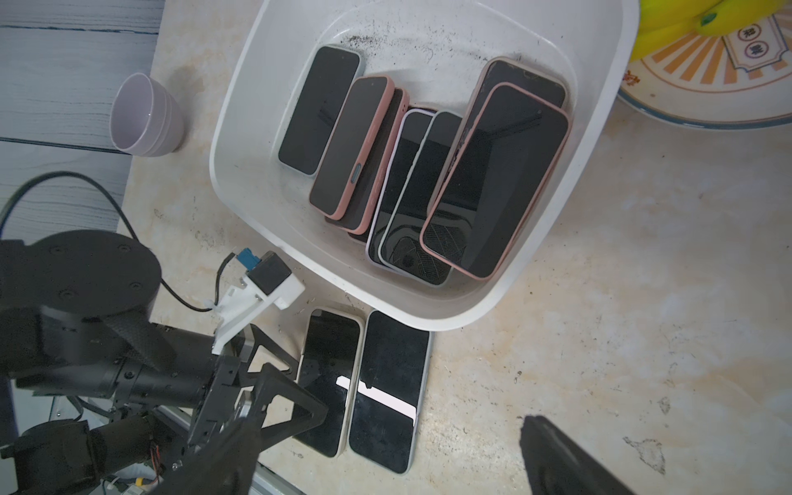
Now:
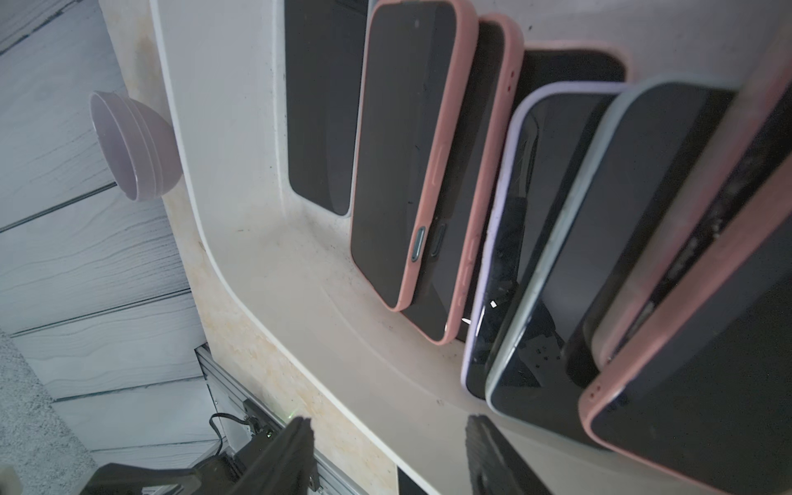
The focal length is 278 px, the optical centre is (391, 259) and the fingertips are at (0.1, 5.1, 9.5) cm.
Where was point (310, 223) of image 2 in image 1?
[282, 185]
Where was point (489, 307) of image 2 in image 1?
[383, 201]
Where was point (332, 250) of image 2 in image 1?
[293, 203]
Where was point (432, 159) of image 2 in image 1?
[369, 131]
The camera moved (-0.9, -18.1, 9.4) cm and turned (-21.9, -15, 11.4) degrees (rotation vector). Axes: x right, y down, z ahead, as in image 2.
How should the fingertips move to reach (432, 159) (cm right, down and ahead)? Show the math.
Same point in image 1: (369, 131)
Lens distortion: small, but non-square pixels can throw off triangulation
Estimated depth: about 14.5 cm
Right of the camera: about 2.2 cm
Down from the camera: about -4.9 cm
Offset = (right, down, depth) - fingertips = (2.2, -4.9, 14.5) - (0.1, 5.1, 9.5) = (2.1, -10.0, 5.0) cm
Between the fingers? no
